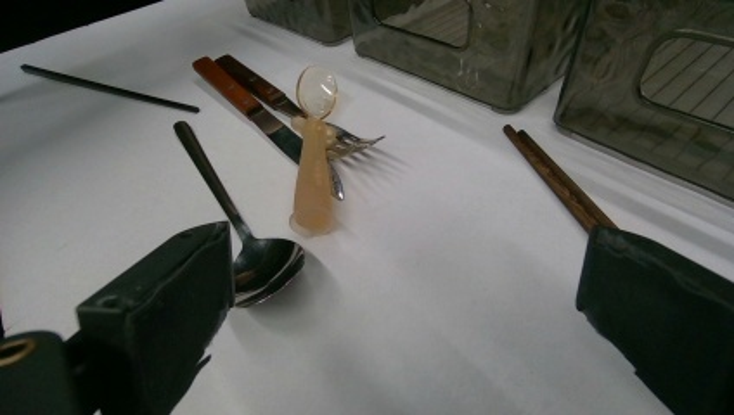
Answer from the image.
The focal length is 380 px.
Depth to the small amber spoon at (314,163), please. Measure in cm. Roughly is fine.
Around 19 cm.

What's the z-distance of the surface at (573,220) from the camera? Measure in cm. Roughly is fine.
Around 17 cm.

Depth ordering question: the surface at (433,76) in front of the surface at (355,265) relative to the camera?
No.

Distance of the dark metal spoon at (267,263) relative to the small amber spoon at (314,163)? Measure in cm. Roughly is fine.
Around 6 cm.

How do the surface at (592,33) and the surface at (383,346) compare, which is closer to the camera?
The surface at (383,346).

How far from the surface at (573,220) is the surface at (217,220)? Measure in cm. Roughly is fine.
Around 17 cm.

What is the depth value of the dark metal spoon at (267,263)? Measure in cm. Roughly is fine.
Around 16 cm.

